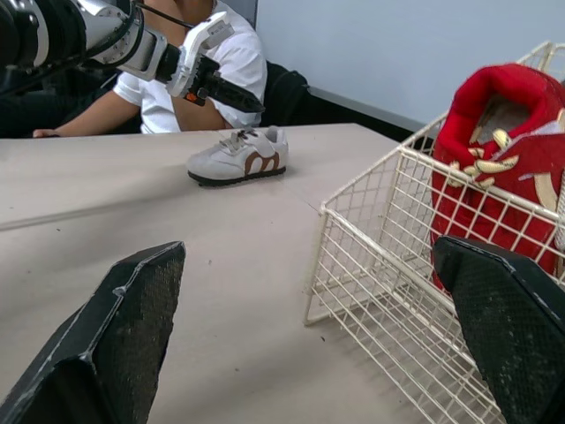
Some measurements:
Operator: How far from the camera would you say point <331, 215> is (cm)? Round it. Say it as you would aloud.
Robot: Twenty-two centimetres.
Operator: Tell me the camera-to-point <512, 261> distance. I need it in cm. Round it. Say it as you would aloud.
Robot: Seven centimetres.
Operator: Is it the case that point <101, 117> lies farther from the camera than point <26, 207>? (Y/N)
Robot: Y.
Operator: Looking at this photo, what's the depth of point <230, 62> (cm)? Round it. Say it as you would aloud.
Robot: Eighty centimetres.
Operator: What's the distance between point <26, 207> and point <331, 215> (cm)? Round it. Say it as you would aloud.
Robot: Thirty-five centimetres.
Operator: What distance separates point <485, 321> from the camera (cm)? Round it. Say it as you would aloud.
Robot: Eight centimetres.
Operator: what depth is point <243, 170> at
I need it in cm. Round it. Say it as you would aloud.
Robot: Forty-eight centimetres.
